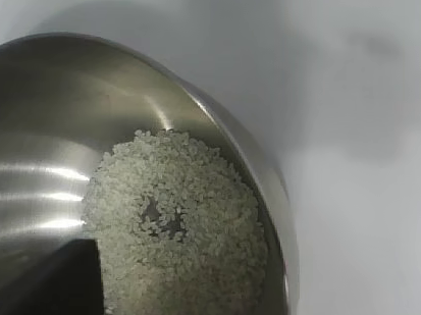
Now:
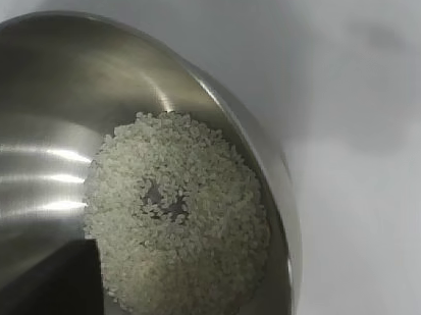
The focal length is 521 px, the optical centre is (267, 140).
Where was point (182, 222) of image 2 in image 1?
[181, 240]
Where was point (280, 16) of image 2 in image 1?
[277, 35]
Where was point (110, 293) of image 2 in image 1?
[108, 311]
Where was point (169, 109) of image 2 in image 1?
[168, 127]
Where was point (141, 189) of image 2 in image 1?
[139, 206]
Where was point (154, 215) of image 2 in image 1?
[152, 233]
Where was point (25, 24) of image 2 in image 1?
[25, 46]
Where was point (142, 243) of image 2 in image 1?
[140, 260]
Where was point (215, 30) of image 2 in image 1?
[213, 48]
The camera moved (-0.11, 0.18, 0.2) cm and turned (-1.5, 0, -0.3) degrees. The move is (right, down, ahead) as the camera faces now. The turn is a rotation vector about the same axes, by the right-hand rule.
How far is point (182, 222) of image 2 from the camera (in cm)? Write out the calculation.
Same point in image 1: (181, 240)
Lens distortion: small
Without the rotation = (181, 240) rotated by (1.5, 0, 0.3) degrees = (181, 225)
Shift in y = 225 - 222 = 3 px, too small to triangulate
Depth by eye ≈ 26.3 cm
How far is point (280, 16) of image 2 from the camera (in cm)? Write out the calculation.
Same point in image 1: (277, 35)
Lens distortion: small
Without the rotation = (277, 35) rotated by (1.5, 0, 0.3) degrees = (278, 21)
Shift in y = 21 - 16 = 5 px, too small to triangulate
Depth by eye ≈ 26.1 cm
